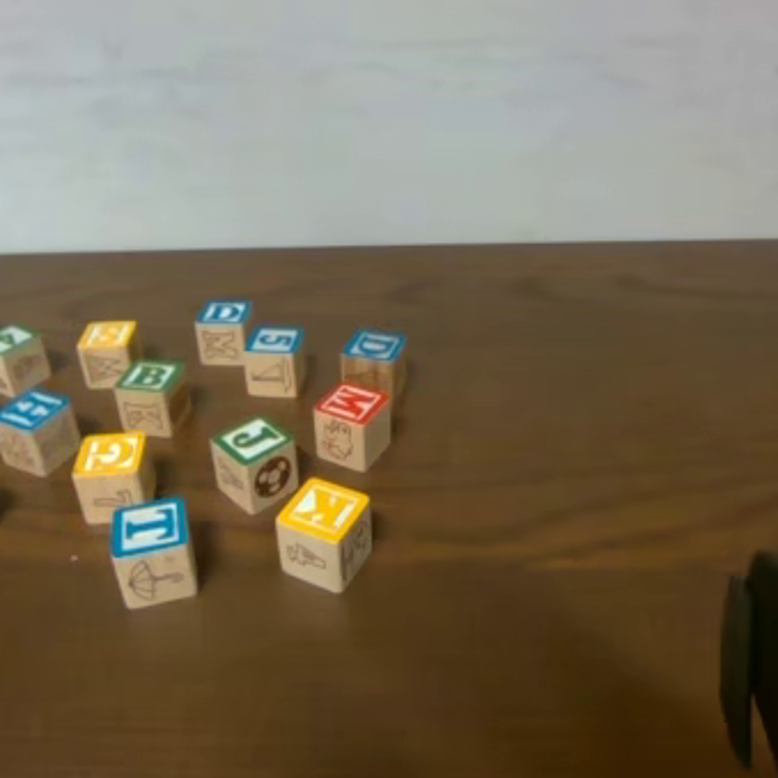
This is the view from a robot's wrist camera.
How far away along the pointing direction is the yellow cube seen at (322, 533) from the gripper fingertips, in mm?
170 mm.
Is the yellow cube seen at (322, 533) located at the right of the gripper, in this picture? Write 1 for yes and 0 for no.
0
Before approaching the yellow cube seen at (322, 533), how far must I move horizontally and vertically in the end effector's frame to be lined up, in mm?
Left: 11 mm, down: 115 mm.
